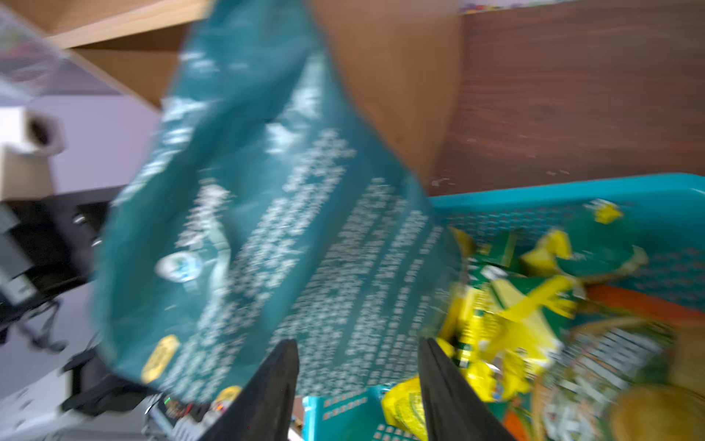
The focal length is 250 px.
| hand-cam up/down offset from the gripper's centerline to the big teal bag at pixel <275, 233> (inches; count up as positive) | +0.7 |
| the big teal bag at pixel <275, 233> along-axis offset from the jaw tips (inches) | 2.3 |
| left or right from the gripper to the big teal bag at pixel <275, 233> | left |
